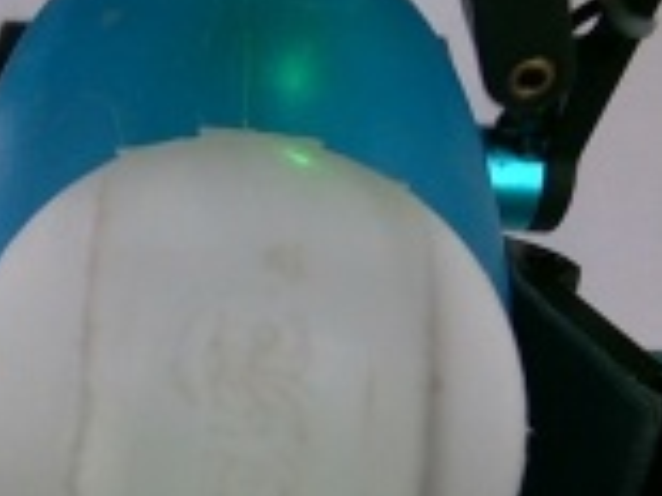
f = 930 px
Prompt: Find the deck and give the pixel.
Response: I don't see the deck anywhere in the frame.

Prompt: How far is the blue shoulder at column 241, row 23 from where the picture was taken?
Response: Approximately 7.8 cm

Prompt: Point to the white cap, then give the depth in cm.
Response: column 232, row 493, 5.9 cm

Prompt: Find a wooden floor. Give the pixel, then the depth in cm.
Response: I can't see the wooden floor here.

